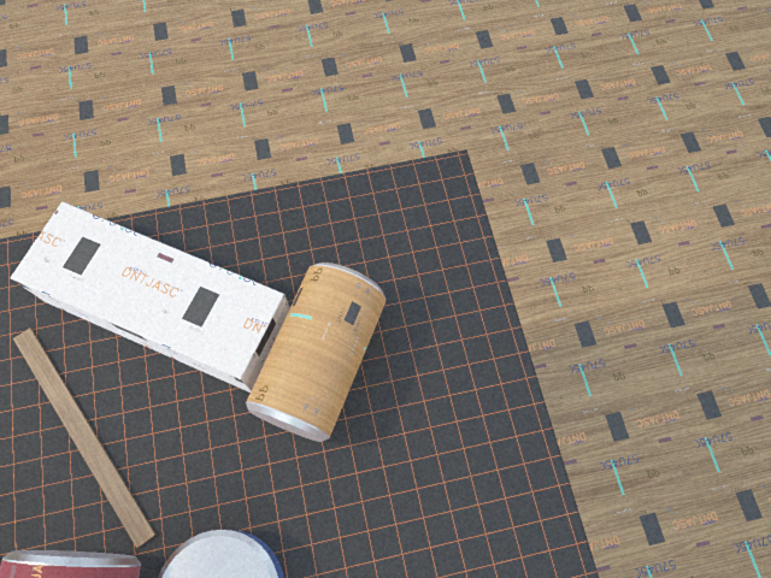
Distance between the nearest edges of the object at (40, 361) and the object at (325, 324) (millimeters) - 109mm
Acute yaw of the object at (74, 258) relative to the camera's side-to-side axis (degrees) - 23°
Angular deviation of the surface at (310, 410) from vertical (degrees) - 59°
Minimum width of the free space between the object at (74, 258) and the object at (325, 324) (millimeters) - 4mm
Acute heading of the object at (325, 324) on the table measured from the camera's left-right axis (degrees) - 69°
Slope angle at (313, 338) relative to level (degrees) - 1°
